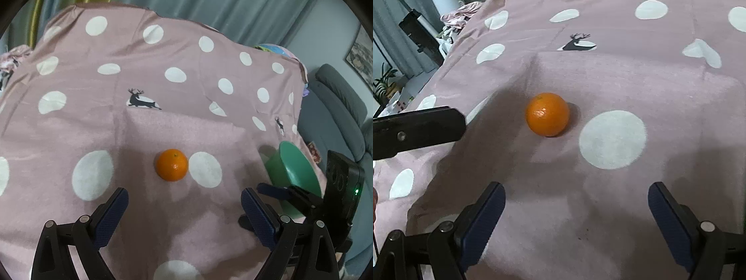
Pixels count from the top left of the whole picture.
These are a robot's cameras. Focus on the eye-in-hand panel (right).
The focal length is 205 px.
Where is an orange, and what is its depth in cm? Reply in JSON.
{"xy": [548, 114], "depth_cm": 20.1}
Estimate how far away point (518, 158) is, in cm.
21.6
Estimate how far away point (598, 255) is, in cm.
13.9
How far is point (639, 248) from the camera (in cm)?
13.3
